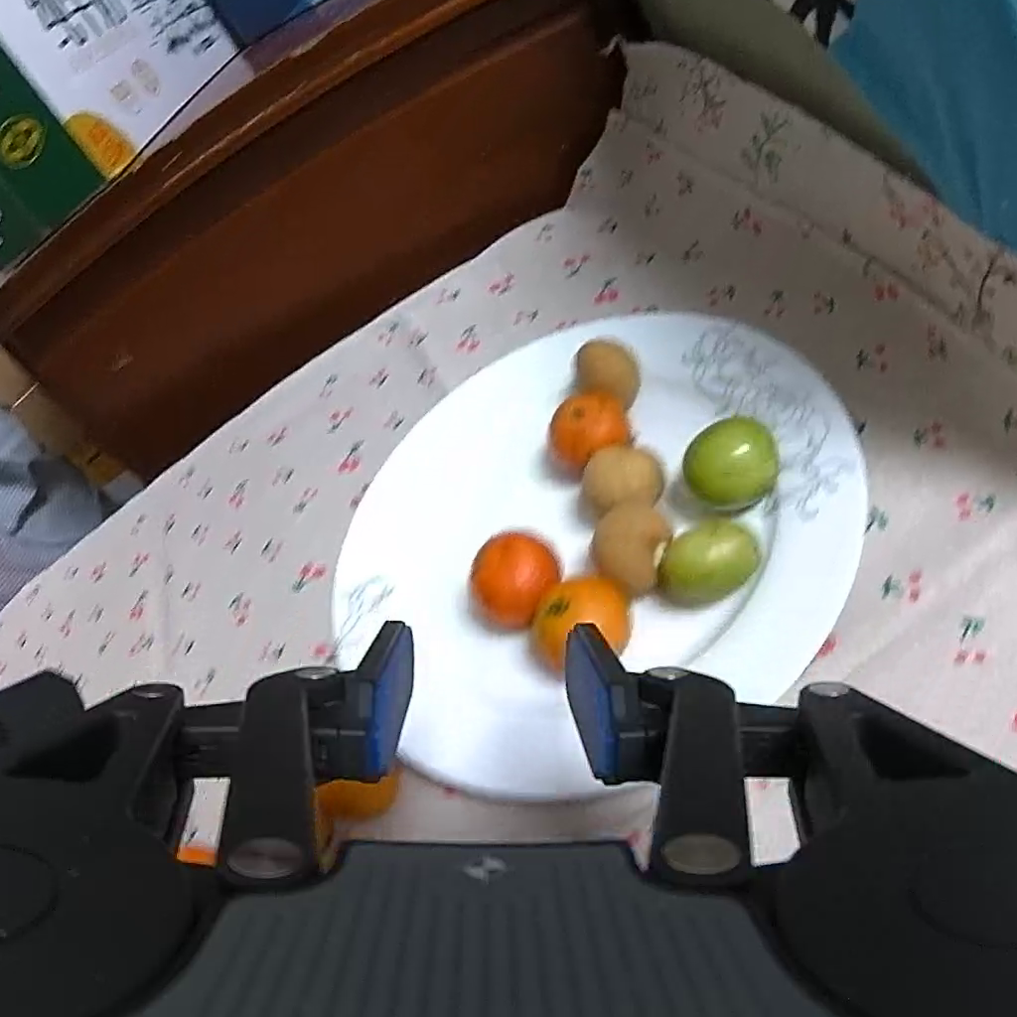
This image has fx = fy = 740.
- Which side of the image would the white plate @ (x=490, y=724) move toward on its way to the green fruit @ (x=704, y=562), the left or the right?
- Right
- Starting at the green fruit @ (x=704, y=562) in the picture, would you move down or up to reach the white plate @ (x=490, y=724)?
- Down
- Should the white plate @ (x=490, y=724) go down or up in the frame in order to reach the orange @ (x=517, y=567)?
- Up
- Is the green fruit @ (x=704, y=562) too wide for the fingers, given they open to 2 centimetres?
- Yes
